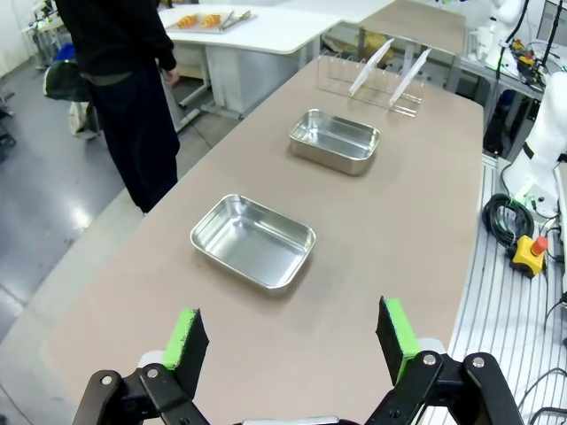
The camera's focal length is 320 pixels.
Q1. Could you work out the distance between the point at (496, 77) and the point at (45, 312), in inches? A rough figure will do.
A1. 111

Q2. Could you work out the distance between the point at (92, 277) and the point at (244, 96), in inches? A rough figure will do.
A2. 66

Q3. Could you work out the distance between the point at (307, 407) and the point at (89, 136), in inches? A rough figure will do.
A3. 103

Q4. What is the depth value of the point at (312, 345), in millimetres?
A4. 444

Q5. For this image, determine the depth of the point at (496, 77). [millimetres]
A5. 1407

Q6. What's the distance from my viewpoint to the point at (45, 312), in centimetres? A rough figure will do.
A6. 137

